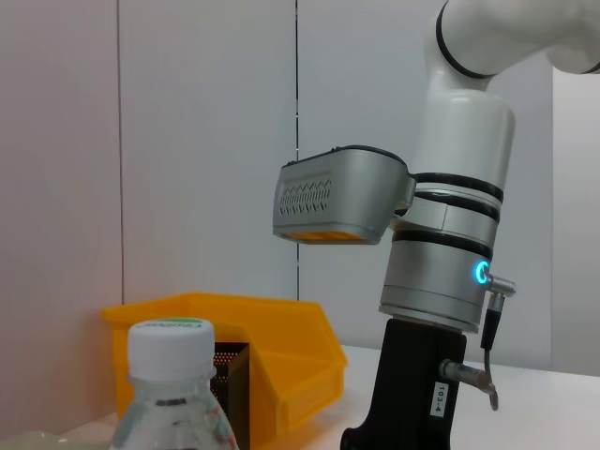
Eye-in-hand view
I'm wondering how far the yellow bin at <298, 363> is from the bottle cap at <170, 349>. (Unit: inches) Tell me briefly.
Straight-line distance, the bottle cap at <170, 349> to the yellow bin at <298, 363>: 17.0 in.

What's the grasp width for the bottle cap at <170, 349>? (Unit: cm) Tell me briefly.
To grasp the bottle cap at <170, 349>, the gripper must open about 3.1 cm.

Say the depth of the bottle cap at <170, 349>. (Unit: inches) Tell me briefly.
Seen from the camera, the bottle cap at <170, 349> lies at a depth of 7.9 in.

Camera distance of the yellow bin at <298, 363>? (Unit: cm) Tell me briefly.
The estimated depth of the yellow bin at <298, 363> from the camera is 61.7 cm.

